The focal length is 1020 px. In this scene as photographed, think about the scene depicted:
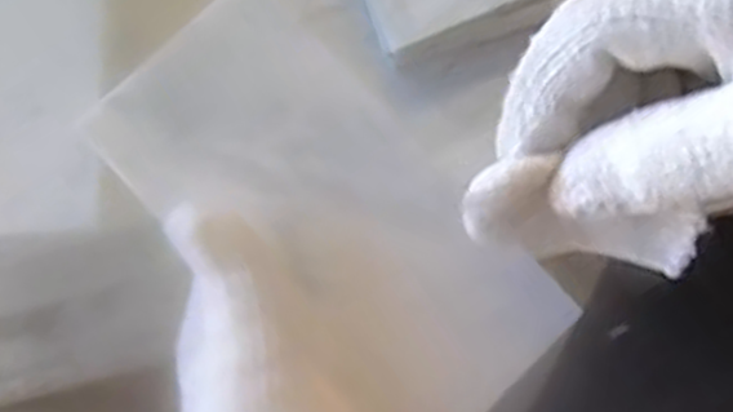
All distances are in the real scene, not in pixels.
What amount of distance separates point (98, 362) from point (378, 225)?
174 millimetres

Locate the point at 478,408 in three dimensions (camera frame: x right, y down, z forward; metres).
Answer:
(0.034, 0.061, 0.316)

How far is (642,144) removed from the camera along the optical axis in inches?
10.85

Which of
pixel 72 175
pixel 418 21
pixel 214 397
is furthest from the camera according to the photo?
pixel 418 21

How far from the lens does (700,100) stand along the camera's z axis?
270mm

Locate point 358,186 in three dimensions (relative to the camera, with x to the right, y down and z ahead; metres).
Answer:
(-0.003, -0.006, 0.321)

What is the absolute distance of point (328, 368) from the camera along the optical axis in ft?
1.021

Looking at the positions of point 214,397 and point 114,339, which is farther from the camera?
point 114,339

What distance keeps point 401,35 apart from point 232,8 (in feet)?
0.392

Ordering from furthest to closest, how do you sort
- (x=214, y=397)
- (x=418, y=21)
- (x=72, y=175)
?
(x=418, y=21)
(x=72, y=175)
(x=214, y=397)

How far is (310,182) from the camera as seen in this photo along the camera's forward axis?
0.320 m

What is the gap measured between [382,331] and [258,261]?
0.046 m

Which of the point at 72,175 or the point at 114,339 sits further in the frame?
the point at 114,339

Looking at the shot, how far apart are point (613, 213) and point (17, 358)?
276 mm

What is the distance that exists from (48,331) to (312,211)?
177mm

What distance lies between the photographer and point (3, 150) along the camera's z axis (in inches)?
14.04

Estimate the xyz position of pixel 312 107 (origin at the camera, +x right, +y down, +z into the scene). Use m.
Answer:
(-0.017, -0.031, 0.323)

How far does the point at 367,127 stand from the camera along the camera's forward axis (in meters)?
0.324

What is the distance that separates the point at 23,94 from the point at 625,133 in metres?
0.212

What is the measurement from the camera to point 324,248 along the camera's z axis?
0.318 meters

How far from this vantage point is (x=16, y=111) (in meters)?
0.360

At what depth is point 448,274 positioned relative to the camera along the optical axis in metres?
0.321
